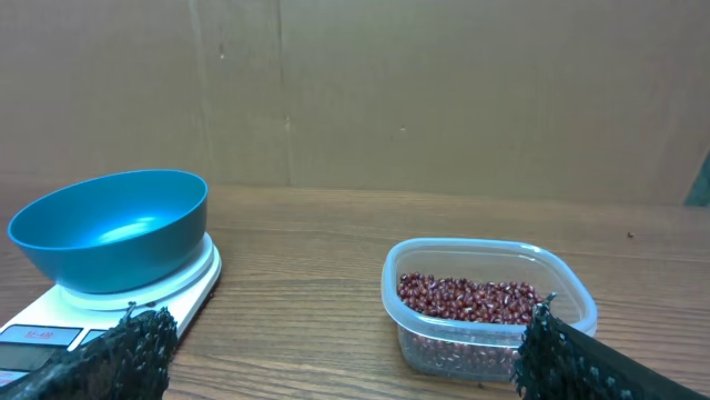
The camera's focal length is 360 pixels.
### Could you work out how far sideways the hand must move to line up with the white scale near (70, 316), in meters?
I'd say 0.255 meters left.

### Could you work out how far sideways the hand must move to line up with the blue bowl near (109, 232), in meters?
I'd say 0.276 meters left.

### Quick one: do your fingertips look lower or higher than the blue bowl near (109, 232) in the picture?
In the picture, the fingertips appear lower than the blue bowl near (109, 232).

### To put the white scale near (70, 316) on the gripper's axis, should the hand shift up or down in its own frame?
Go down.

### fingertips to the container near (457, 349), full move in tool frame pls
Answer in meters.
It's 0.076 meters right, 0.137 meters down and 0.120 meters forward.

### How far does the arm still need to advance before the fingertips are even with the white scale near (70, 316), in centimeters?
The white scale near (70, 316): 17.4 centimeters.

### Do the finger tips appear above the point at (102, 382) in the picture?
Yes.

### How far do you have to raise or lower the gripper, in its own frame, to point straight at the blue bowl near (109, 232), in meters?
Move the gripper 0.132 meters down.

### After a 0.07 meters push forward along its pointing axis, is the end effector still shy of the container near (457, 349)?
yes

